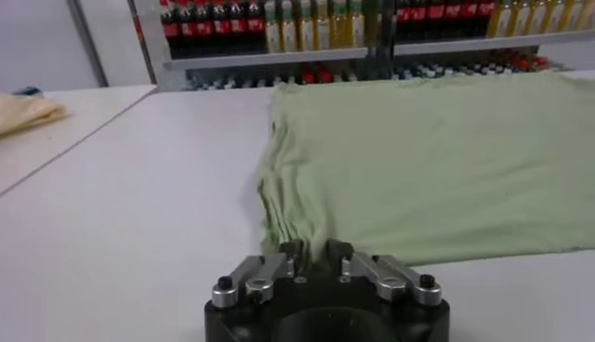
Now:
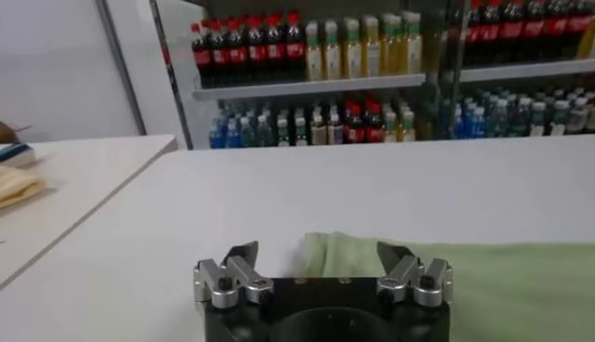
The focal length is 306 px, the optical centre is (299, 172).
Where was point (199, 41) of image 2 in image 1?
[167, 14]
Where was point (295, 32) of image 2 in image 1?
[255, 8]
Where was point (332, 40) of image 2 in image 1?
[288, 16]
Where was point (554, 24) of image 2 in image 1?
[468, 8]
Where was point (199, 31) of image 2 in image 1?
[167, 5]
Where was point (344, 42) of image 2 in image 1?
[298, 18]
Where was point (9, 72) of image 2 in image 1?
out of view
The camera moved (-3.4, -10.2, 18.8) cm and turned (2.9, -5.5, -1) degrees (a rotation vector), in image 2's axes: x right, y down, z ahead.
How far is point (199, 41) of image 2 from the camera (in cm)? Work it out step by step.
Match in image 1: (167, 14)
Lens distortion: small
Corrected for the turn = (167, 14) rotated by (-2.9, 5.5, 1) degrees = (206, 36)
Parallax in x = 206 - 199 = 7 px, too small to triangulate
Estimated depth ≈ 112.6 cm
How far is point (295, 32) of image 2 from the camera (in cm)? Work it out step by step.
Match in image 1: (255, 8)
Lens distortion: small
Corrected for the turn = (255, 8) rotated by (-2.9, 5.5, 1) degrees = (288, 28)
Parallax in x = 288 - 295 = -7 px, too small to triangulate
Estimated depth ≈ 110.0 cm
